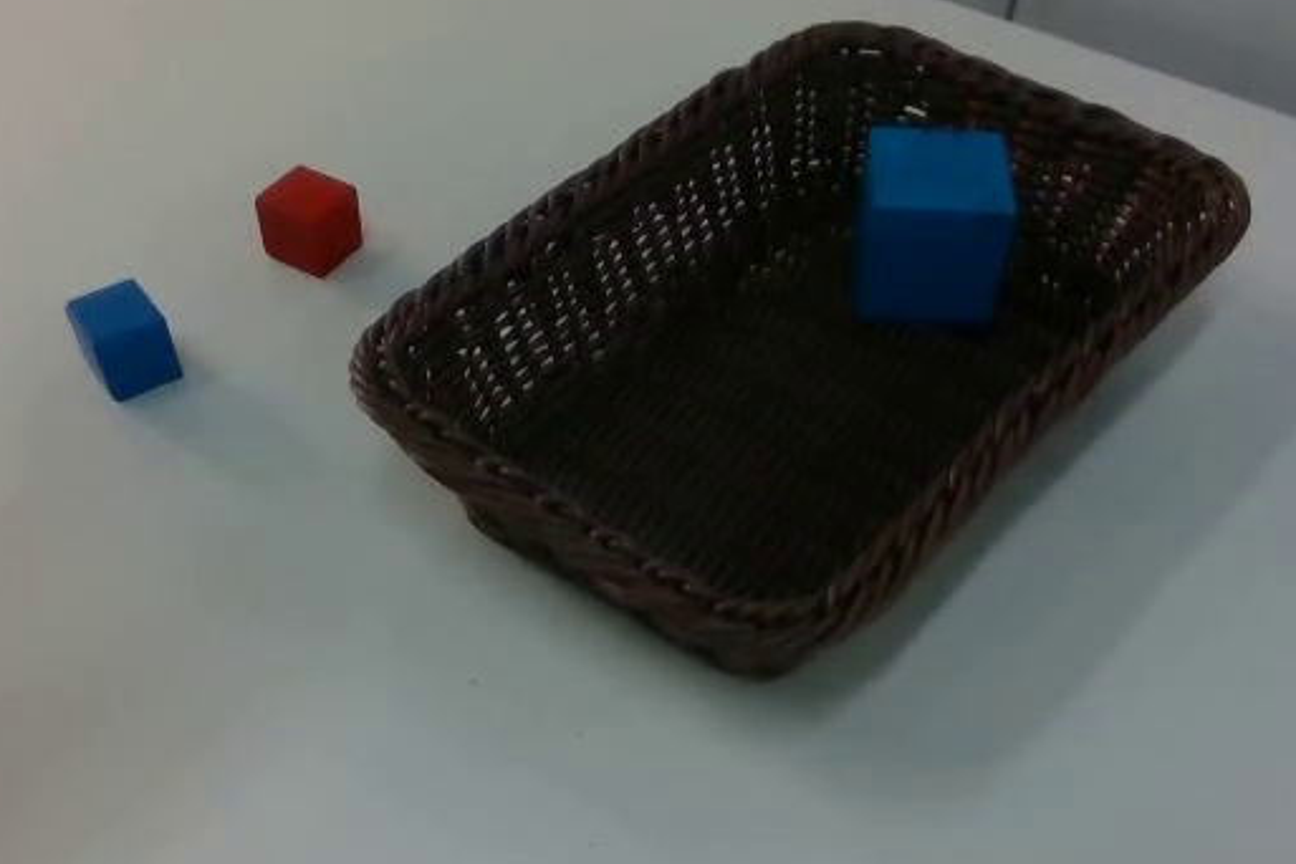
Physically speaking, which is wider, the cube located at (933, 236) or the block located at (312, 223)?
A) the cube
B) the block
A) the cube
In the photo, is the cube located at (933, 236) right or left of the block located at (312, 223)?
A) left
B) right
B) right
Using the basket located at (648, 390) as the anchor, say whether the block located at (312, 223) is right or left of it in the image.
A) left
B) right
A) left
Which vertical direction in the frame gets the cube located at (933, 236) over to the basket located at (648, 390)?
A) up
B) down
B) down
